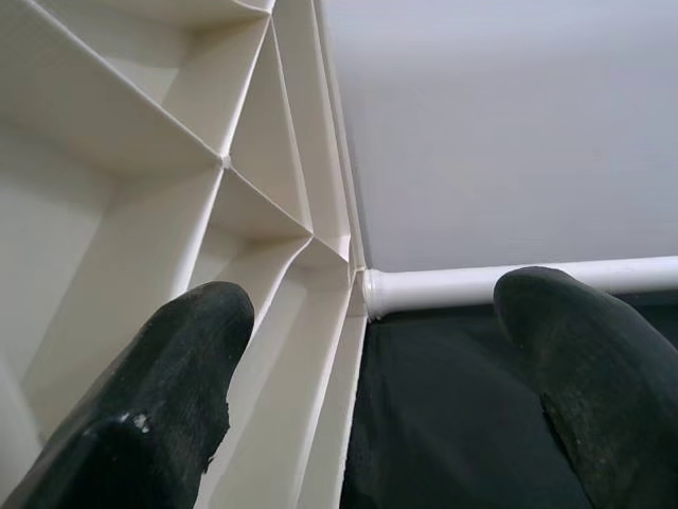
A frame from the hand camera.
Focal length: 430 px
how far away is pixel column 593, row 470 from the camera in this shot 7cm
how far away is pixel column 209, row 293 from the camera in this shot 8cm
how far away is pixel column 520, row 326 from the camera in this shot 9cm
